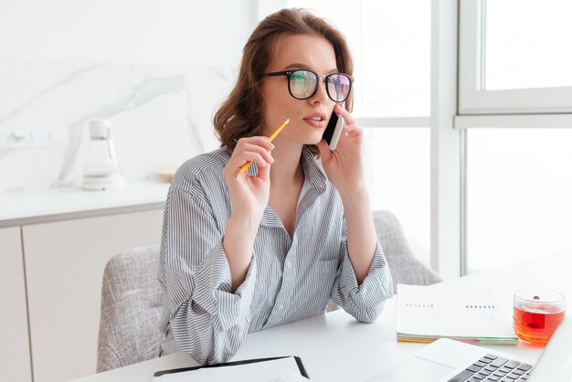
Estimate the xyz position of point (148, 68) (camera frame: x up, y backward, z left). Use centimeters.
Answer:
(63, -298, 71)

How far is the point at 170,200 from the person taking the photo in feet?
3.98

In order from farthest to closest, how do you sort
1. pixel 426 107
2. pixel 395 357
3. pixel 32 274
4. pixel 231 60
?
pixel 231 60 > pixel 426 107 > pixel 32 274 > pixel 395 357

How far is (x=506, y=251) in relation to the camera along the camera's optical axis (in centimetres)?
237

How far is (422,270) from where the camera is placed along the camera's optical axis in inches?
70.1

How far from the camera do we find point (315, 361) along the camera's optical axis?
101 centimetres

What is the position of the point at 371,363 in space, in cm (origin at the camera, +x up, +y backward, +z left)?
(-30, -101, -15)

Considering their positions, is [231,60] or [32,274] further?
[231,60]

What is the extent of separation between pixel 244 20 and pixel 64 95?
113cm

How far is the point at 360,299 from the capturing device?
1.21 m

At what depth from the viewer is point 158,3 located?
9.87 ft

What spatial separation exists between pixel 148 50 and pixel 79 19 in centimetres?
36

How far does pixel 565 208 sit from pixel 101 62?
85.8 inches

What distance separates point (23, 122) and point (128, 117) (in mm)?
496

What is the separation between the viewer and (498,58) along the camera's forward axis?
2.26 metres

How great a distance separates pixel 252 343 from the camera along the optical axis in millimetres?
1106

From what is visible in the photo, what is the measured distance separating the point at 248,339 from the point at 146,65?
85.3 inches

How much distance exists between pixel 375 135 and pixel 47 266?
1.61 meters

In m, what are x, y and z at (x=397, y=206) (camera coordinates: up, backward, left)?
(-0.08, -2.83, -0.54)

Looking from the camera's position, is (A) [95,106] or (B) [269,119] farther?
(A) [95,106]

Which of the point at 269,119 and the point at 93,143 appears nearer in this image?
the point at 269,119

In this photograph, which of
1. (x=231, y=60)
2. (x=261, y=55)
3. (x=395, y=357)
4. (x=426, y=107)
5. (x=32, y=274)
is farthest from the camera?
(x=231, y=60)

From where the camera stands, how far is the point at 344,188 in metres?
1.34
